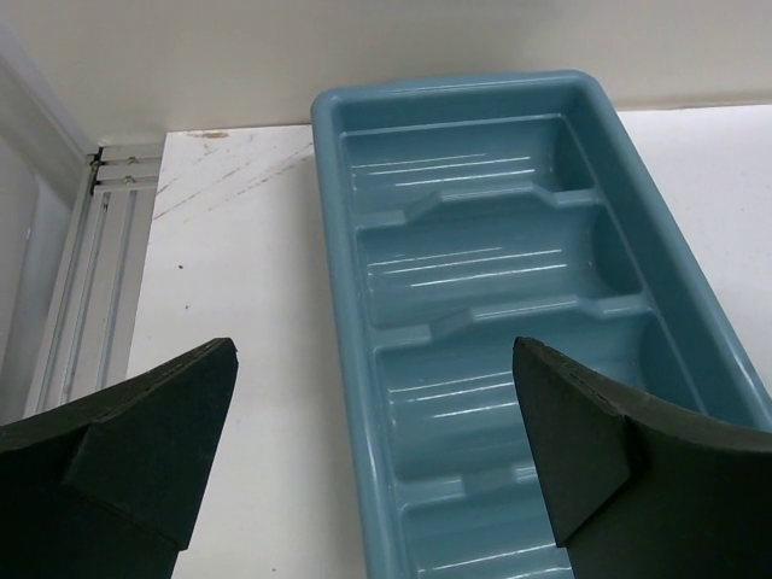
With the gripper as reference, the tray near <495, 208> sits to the right.
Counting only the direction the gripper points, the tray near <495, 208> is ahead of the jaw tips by 0.277 m.
